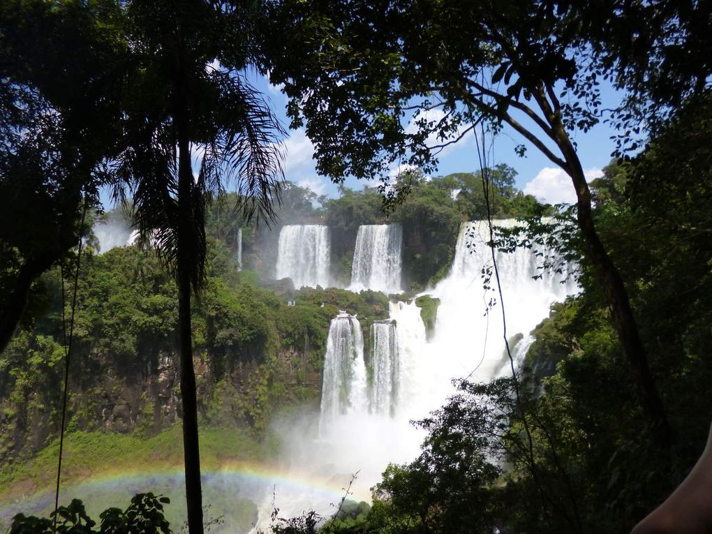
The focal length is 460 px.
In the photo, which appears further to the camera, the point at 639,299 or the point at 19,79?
the point at 639,299

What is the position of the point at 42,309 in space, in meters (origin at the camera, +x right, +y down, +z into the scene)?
(-3.60, 0.49, 5.33)

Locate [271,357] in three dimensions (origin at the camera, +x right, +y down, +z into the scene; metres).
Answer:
(-3.53, 3.75, 19.30)

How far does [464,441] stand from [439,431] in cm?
31

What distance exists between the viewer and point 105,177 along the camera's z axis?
414cm

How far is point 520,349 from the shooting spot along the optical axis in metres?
15.0

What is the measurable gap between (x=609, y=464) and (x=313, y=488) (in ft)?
50.0

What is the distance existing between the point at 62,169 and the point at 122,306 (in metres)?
13.9

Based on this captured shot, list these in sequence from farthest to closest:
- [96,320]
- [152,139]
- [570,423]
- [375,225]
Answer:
[375,225] → [96,320] → [570,423] → [152,139]

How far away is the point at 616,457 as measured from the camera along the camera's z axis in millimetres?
3879

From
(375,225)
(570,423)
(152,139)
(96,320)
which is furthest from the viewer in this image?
(375,225)

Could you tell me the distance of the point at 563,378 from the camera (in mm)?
7836

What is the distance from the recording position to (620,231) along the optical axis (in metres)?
5.36

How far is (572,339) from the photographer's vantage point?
11.5 metres

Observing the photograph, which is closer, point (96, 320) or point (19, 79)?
point (19, 79)

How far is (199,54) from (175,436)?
1609 centimetres

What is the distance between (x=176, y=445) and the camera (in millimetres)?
16688

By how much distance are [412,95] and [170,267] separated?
9.82 feet

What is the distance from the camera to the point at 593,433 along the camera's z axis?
5.57 m

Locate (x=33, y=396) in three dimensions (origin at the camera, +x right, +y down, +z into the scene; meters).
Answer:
(-10.81, 4.36, 15.55)

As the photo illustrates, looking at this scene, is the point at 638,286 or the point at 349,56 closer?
the point at 349,56

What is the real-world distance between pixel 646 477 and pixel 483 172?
266 centimetres

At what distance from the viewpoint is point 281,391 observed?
19.5 m
